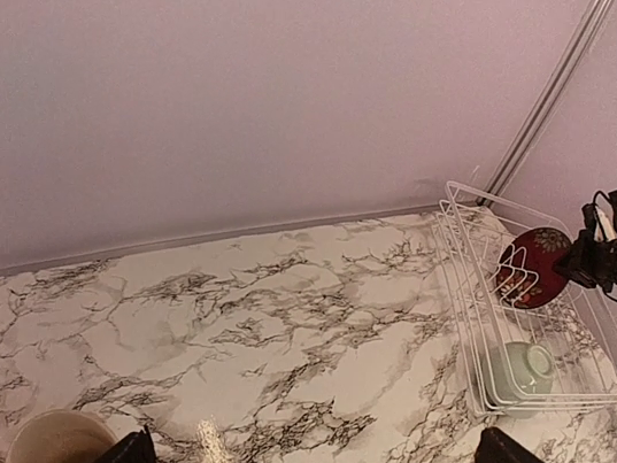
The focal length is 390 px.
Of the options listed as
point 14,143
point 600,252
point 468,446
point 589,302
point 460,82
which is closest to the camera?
point 14,143

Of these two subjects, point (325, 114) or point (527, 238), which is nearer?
point (325, 114)

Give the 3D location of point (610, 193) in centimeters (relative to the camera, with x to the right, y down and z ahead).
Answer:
(40.4, -5.8, 41.1)

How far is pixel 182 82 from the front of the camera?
39.9 cm

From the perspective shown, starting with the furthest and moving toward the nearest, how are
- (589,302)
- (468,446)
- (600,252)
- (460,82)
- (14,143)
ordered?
1. (589,302)
2. (460,82)
3. (600,252)
4. (468,446)
5. (14,143)

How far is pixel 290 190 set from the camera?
59.8 cm

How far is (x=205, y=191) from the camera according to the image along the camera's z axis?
0.525 metres

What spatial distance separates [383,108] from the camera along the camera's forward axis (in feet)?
1.840

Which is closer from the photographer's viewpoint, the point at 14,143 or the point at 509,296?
the point at 14,143

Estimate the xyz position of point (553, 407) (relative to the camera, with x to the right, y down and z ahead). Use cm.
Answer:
(38.9, 27.2, 48.5)

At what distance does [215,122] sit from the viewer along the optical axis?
45.8 centimetres

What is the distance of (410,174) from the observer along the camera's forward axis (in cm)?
70.4

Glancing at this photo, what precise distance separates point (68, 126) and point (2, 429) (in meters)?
0.337

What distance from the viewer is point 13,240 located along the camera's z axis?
41.5 cm

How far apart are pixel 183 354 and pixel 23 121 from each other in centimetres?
32.3

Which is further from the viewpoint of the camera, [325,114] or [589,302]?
[589,302]

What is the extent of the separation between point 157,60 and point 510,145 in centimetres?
75.3

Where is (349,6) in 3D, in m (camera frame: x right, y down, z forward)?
(0.049, -0.273, 0.416)

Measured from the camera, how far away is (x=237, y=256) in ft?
1.807

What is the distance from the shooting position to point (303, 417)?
40.0cm

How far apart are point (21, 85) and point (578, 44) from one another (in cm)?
93.5

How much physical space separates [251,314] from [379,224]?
0.315m

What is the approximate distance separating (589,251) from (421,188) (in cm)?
36.0
